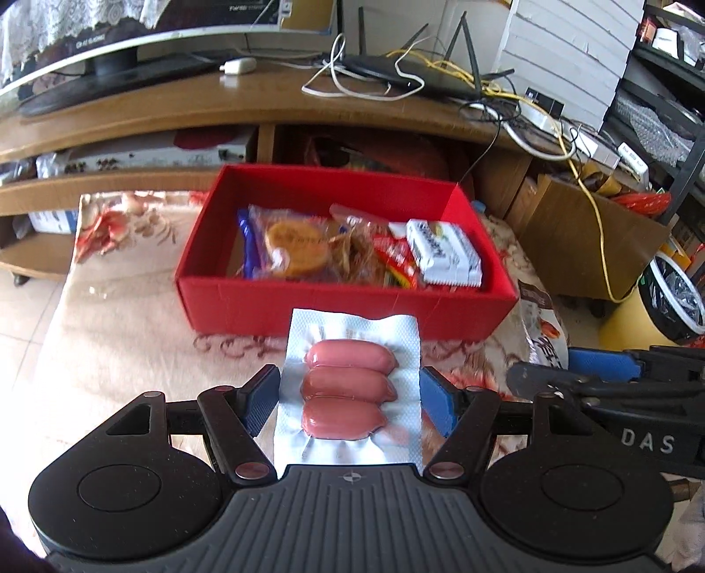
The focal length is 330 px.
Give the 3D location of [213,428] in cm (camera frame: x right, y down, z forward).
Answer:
(-3.5, 3.4, 7.4)

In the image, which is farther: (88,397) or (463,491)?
(88,397)

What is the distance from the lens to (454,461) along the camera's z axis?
0.200ft

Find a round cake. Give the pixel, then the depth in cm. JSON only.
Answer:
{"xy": [295, 247], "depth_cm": 24.7}

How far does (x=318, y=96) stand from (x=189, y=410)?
1.295 feet

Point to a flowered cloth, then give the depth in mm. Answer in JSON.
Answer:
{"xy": [124, 344], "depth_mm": 238}

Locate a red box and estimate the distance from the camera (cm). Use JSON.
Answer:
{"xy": [344, 304], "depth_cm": 24.6}

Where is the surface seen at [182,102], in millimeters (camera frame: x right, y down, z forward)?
(-208, -238, 314)

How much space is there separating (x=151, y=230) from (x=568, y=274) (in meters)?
0.693

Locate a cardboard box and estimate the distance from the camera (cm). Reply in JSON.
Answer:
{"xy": [586, 247], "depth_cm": 48.8}

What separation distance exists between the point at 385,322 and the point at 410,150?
39.6 cm

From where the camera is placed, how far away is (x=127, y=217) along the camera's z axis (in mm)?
346

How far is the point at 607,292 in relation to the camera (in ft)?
1.914

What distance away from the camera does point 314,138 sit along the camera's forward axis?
424 millimetres

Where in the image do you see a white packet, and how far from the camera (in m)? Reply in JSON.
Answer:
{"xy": [443, 254], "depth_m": 0.280}

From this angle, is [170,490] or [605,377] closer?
[170,490]

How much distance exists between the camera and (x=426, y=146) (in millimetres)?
489

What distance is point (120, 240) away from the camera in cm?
31.7

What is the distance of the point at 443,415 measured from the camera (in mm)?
112

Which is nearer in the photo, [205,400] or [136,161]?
[205,400]

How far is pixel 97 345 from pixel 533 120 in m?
0.795

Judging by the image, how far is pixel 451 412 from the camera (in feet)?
0.342

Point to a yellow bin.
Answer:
(661, 300)
